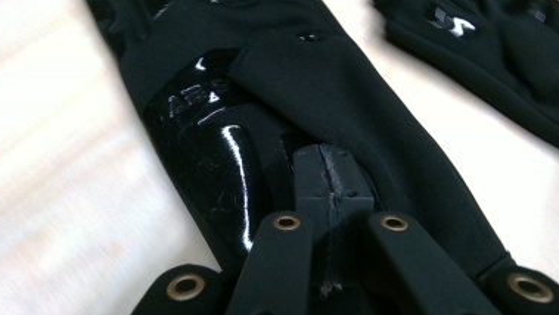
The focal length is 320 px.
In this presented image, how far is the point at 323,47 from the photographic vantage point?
13.5cm

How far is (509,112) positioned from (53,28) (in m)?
0.207

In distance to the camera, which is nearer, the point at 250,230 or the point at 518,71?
the point at 250,230

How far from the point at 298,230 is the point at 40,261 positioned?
85 millimetres

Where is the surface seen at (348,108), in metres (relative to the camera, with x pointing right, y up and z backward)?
(0.027, 0.019, -0.122)

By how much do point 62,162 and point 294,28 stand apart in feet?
0.340

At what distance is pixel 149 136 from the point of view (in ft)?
0.344

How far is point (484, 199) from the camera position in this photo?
0.132m

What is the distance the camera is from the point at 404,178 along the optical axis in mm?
110

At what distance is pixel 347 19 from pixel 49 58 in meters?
0.133

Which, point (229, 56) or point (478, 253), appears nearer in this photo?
point (478, 253)

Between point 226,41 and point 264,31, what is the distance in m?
0.019

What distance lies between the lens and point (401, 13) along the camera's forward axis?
152 millimetres

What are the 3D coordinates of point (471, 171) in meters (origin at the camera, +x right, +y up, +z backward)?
(0.084, -0.006, -0.136)

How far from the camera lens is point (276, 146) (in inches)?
4.03

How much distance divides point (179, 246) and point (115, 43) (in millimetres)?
75

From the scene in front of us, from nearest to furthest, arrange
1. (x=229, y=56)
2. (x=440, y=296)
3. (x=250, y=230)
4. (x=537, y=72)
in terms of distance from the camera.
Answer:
(x=440, y=296) → (x=250, y=230) → (x=229, y=56) → (x=537, y=72)

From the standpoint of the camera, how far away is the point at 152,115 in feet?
0.330

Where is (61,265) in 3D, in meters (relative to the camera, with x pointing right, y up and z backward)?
(-0.067, -0.033, -0.101)

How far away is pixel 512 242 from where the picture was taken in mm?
126

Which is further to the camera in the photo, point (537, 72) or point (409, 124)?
point (537, 72)

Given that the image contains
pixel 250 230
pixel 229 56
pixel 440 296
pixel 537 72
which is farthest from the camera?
pixel 537 72

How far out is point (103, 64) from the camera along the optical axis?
5.01 inches
